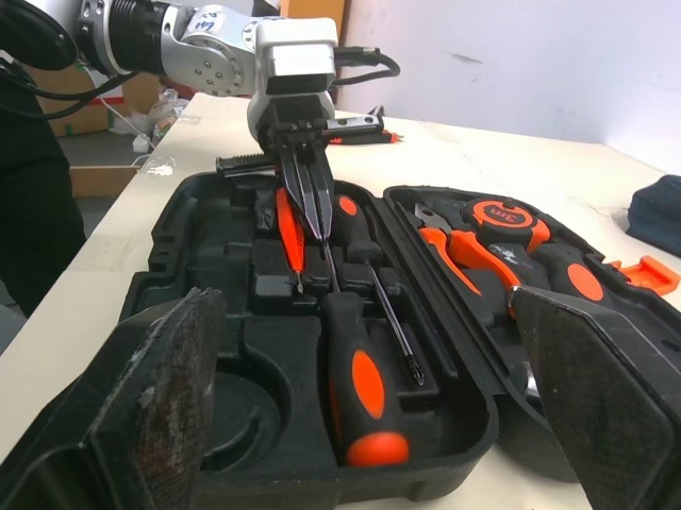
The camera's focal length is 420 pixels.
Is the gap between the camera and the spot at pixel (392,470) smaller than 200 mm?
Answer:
Yes
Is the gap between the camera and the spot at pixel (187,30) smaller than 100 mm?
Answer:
No
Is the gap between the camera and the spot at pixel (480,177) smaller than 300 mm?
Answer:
No
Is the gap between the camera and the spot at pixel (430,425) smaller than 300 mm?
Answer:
Yes
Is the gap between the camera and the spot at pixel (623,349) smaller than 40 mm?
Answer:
No
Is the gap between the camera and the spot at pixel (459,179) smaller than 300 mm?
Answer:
No
